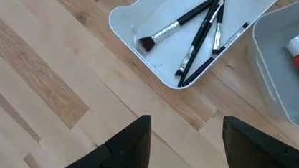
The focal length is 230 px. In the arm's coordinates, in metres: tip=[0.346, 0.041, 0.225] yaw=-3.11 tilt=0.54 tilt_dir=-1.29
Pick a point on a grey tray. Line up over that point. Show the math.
Grey tray: pixel (273, 98)
Going straight down, the gripper lands at: (197, 123)
Error right in the picture ≈ 0.093 m
Error up in the picture ≈ 0.030 m
Picture right, in the arm's axes = (cos(yaw), sin(yaw)) = (cos(-3.11), sin(-3.11)) = (-1.000, -0.032)
Picture up, in the arm's axes = (-sin(yaw), cos(yaw)) = (0.032, -1.000)
Move = error right * picture right + error up * picture up = 0.093 * (-1.000, -0.032) + 0.030 * (0.032, -1.000) = (-0.092, -0.033) m
Goal = tip + move = (0.346, 0.041) + (-0.092, -0.033) = (0.254, 0.008) m
Distance to move = sqrt((-0.092)^2 + (-0.033)^2) = 0.098 m
Lined up before the move (within 0.02 m)? 0.098 >= 0.02, so no
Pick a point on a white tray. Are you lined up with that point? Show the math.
White tray: pixel (130, 26)
Going straight down, the gripper lands at: (197, 123)
Error right in the picture ≈ -0.096 m
Error up in the picture ≈ 0.141 m
Picture right, in the arm's axes = (cos(yaw), sin(yaw)) = (cos(-3.11), sin(-3.11)) = (-1.000, -0.032)
Picture up, in the arm's axes = (-sin(yaw), cos(yaw)) = (0.032, -1.000)
Move = error right * picture right + error up * picture up = -0.096 * (-1.000, -0.032) + 0.141 * (0.032, -1.000) = (0.101, -0.138) m
Goal = tip + move = (0.346, 0.041) + (0.101, -0.138) = (0.447, -0.097) m
Distance to move = sqrt(0.101^2 + (-0.138)^2) = 0.171 m
Lined up (within 0.02 m)? 0.171 >= 0.02, so no
